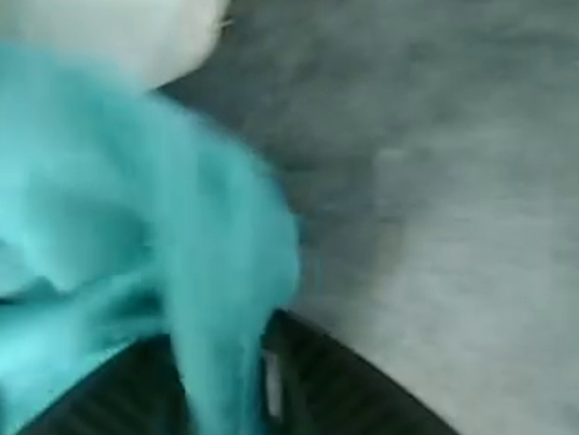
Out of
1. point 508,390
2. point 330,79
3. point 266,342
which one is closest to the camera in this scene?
point 266,342

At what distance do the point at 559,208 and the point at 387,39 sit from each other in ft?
0.15

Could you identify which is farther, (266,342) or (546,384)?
(546,384)

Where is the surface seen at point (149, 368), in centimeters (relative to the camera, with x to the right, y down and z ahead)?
(-2.0, 2.1, 11.8)

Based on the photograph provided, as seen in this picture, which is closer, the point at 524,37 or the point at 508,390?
the point at 524,37

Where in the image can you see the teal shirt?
(68,241)

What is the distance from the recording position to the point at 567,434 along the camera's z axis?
17.2 cm

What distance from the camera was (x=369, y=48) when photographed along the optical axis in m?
0.15

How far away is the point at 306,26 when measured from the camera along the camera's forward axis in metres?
0.14

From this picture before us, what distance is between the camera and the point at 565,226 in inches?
6.12

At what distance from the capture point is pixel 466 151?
0.15 meters

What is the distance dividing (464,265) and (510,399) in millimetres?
31

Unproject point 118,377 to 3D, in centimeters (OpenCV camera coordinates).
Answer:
(-2.3, 2.2, 11.4)

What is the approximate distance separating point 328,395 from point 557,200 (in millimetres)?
67

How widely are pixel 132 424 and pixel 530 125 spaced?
0.09 metres

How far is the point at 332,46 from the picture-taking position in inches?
5.76

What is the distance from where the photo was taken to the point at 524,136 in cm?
15.0

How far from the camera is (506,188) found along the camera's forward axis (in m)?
0.15
